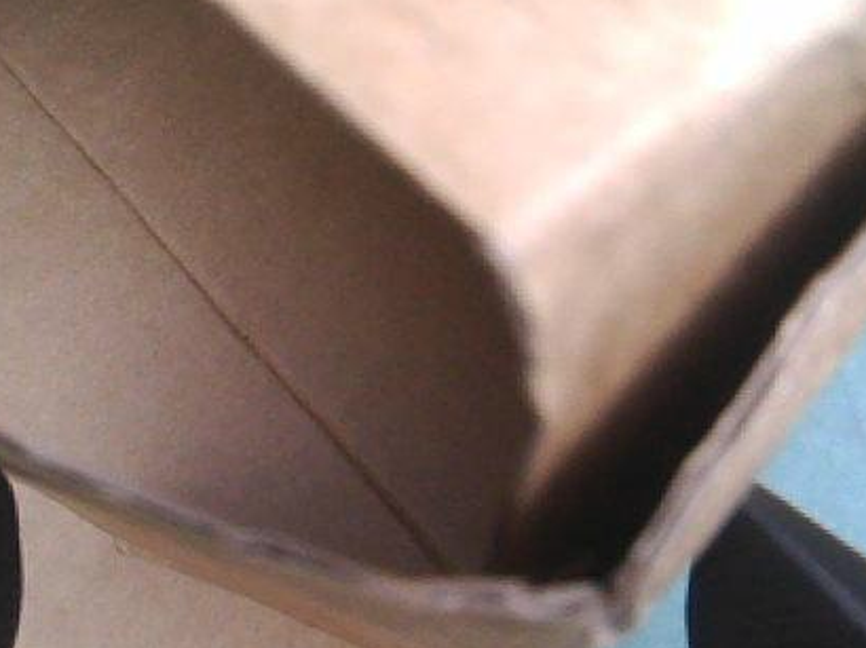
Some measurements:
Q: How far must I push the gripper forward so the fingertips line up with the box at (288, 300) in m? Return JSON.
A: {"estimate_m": 0.132}
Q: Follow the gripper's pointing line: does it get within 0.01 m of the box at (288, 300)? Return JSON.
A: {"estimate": false}
